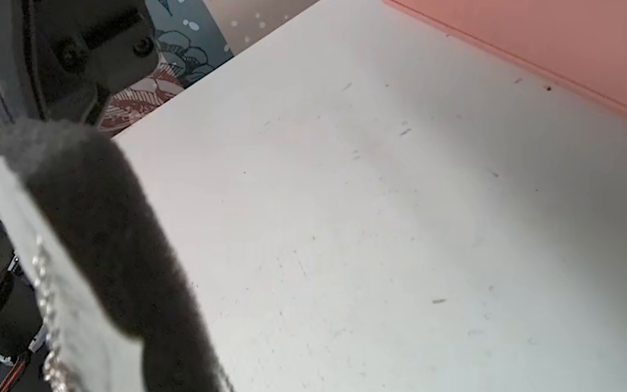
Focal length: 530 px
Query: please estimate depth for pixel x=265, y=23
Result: 750 mm
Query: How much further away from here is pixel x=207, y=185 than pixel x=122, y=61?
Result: 373 mm
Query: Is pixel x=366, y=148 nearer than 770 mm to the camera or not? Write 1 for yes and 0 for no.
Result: 1
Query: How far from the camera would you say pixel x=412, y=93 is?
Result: 519 mm
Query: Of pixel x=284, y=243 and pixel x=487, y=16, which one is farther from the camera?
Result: Pixel x=487, y=16
